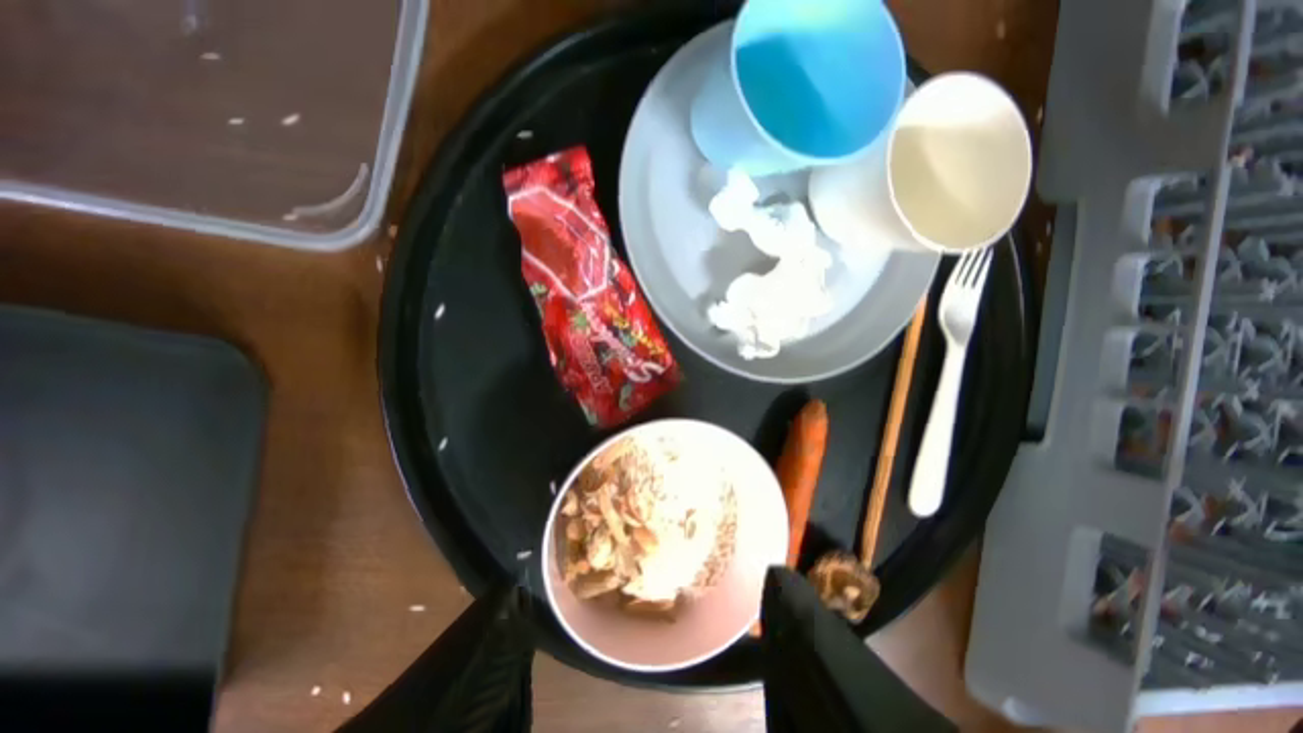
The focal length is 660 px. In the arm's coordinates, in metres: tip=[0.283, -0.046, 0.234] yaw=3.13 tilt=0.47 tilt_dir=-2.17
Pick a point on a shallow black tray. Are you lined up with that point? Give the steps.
Shallow black tray: at (491, 434)
Going straight down, the gripper lands at: (518, 404)
Error right in the image ≈ -0.014 m
Error up in the image ≈ -0.015 m
Image right, in the arm's axes = (cos(yaw), sin(yaw)) = (cos(3.13), sin(3.13)) = (-1.000, 0.012)
Image up, in the arm's axes = (-sin(yaw), cos(yaw)) = (-0.012, -1.000)
Move = error right * image right + error up * image up = -0.014 * (-1.000, 0.012) + (-0.015) * (-0.012, -1.000) = (0.014, 0.015) m
New position = tip + move = (0.283, -0.046) + (0.014, 0.015) = (0.297, -0.031) m
Length of the move = sqrt(0.014^2 + 0.015^2) = 0.021 m
Lined up (within 0.02 m)? 0.021 >= 0.02, so no
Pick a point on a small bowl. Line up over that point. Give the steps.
Small bowl: at (644, 644)
Going straight down, the gripper lands at: (518, 404)
Error right in the image ≈ 0.055 m
Error up in the image ≈ -0.112 m
Image right, in the arm's axes = (cos(yaw), sin(yaw)) = (cos(3.13), sin(3.13)) = (-1.000, 0.012)
Image up, in the arm's axes = (-sin(yaw), cos(yaw)) = (-0.012, -1.000)
Move = error right * image right + error up * image up = 0.055 * (-1.000, 0.012) + (-0.112) * (-0.012, -1.000) = (-0.054, 0.113) m
New position = tip + move = (0.283, -0.046) + (-0.054, 0.113) = (0.229, 0.067) m
Length of the move = sqrt((-0.054)^2 + 0.113^2) = 0.125 m
Lined up before the move (within 0.02 m)? 0.125 >= 0.02, so no
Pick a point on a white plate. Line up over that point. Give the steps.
White plate: at (689, 257)
Going straight down, the gripper lands at: (518, 404)
Error right in the image ≈ 0.087 m
Error up in the image ≈ 0.075 m
Image right, in the arm's axes = (cos(yaw), sin(yaw)) = (cos(3.13), sin(3.13)) = (-1.000, 0.012)
Image up, in the arm's axes = (-sin(yaw), cos(yaw)) = (-0.012, -1.000)
Move = error right * image right + error up * image up = 0.087 * (-1.000, 0.012) + 0.075 * (-0.012, -1.000) = (-0.088, -0.074) m
New position = tip + move = (0.283, -0.046) + (-0.088, -0.074) = (0.195, -0.120) m
Length of the move = sqrt((-0.088)^2 + (-0.074)^2) = 0.115 m
Lined up before the move (within 0.02 m)? 0.115 >= 0.02, so no
